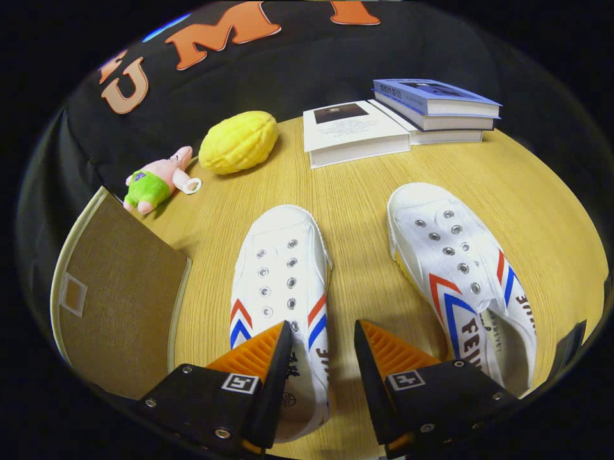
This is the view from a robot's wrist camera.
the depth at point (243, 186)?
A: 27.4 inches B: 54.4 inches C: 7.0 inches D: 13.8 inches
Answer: D: 13.8 inches
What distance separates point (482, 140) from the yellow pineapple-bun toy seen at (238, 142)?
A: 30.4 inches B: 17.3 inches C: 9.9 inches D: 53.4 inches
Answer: B: 17.3 inches
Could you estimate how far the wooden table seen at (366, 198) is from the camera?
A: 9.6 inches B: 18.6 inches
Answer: A: 9.6 inches
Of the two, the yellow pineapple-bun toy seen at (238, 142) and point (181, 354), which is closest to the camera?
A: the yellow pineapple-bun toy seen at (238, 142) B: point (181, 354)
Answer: B: point (181, 354)
